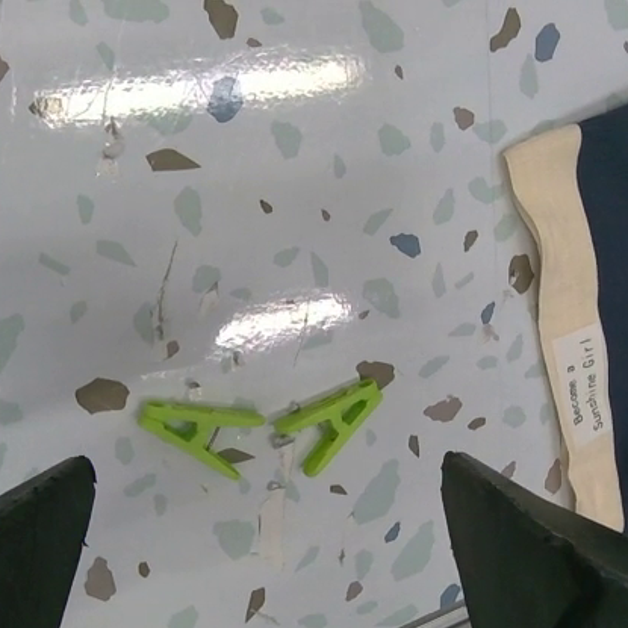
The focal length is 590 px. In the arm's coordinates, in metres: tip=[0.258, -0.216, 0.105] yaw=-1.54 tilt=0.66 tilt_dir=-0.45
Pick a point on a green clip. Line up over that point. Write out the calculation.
Green clip: pixel (344, 410)
Going straight down, the gripper lands at: (196, 369)
Error right in the image ≈ 0.064 m
Error up in the image ≈ -0.025 m
Image right, in the arm's axes = (cos(yaw), sin(yaw)) = (cos(-1.54), sin(-1.54)) = (0.031, -1.000)
Image up, in the arm's axes = (-sin(yaw), cos(yaw)) = (1.000, 0.031)
Move = error right · image right + error up · image up = 0.064 · (0.031, -1.000) + (-0.025) · (1.000, 0.031) = (-0.023, -0.065) m
Goal = tip + move = (0.258, -0.216) + (-0.023, -0.065) = (0.235, -0.281) m
Length of the move = √((-0.023)² + (-0.065)²) = 0.069 m
Lined up already (within 0.02 m)? 0.069 ≥ 0.02, so no
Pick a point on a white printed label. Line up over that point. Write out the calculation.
White printed label: pixel (580, 353)
Going straight down, the gripper lands at: (196, 369)
Error right in the image ≈ 0.199 m
Error up in the image ≈ -0.010 m, after correcting for the viewing angle (in raw pixels, the point is above the landing spot)
Image right, in the arm's axes = (cos(yaw), sin(yaw)) = (cos(-1.54), sin(-1.54)) = (0.031, -1.000)
Image up, in the arm's axes = (-sin(yaw), cos(yaw)) = (1.000, 0.031)
Move = error right · image right + error up · image up = 0.199 · (0.031, -1.000) + (-0.010) · (1.000, 0.031) = (-0.004, -0.199) m
Goal = tip + move = (0.258, -0.216) + (-0.004, -0.199) = (0.254, -0.415) m
Length of the move = √((-0.004)² + (-0.199)²) = 0.199 m
Lined up already (within 0.02 m)? 0.199 ≥ 0.02, so no
